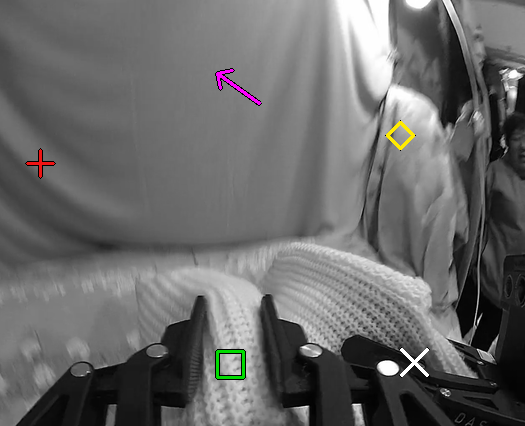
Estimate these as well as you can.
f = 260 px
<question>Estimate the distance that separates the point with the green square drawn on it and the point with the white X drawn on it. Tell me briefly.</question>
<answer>9.2 cm</answer>
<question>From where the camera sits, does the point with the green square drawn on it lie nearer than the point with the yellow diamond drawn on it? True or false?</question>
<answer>true</answer>
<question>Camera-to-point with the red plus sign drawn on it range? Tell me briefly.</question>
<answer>Close to 31.2 cm.</answer>
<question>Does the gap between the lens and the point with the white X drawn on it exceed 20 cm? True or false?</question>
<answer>false</answer>
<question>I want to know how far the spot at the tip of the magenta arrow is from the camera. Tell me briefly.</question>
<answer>42.0 cm from the camera.</answer>
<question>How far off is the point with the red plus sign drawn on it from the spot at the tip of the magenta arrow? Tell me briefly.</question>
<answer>~35.5 cm</answer>
